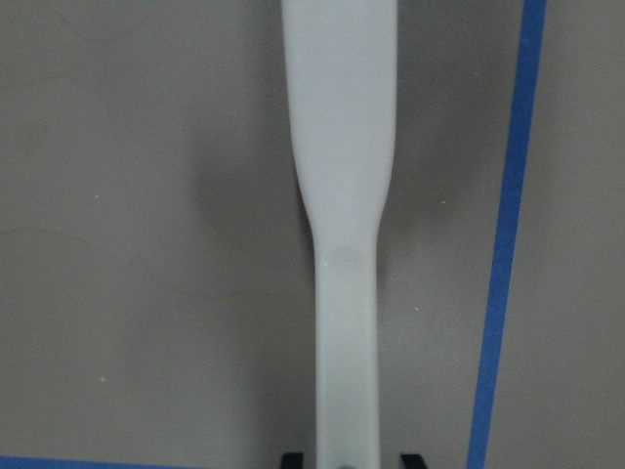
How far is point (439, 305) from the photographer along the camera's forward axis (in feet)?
0.76

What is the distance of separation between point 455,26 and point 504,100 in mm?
40

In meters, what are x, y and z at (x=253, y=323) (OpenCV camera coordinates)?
(-0.032, 0.048, 0.238)

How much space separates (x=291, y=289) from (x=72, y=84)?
0.475 ft

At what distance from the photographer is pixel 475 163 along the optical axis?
0.21 meters

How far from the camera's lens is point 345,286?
0.16 metres

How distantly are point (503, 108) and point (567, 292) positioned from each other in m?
0.10

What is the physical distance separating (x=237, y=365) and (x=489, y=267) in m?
0.14

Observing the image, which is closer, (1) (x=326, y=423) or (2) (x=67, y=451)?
(1) (x=326, y=423)

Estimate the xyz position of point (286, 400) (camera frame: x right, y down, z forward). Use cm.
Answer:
(-1.5, 9.1, 24.7)

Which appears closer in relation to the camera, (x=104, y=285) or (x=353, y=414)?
(x=353, y=414)

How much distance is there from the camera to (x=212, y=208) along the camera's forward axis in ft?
0.74

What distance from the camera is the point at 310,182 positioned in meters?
0.16

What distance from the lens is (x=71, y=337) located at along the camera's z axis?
24.5 centimetres

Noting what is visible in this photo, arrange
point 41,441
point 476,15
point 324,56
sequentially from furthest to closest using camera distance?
point 41,441 → point 476,15 → point 324,56

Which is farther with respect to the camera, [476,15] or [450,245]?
[450,245]

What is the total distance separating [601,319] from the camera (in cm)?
22.8

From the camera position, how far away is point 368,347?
155 mm

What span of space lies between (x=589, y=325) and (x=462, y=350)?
0.07 metres

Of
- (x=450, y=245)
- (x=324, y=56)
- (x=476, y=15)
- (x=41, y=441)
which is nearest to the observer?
(x=324, y=56)

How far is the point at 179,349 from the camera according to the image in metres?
0.24

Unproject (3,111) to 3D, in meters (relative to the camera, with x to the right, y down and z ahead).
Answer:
(-0.151, -0.059, 0.219)

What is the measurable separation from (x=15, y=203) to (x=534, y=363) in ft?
0.92
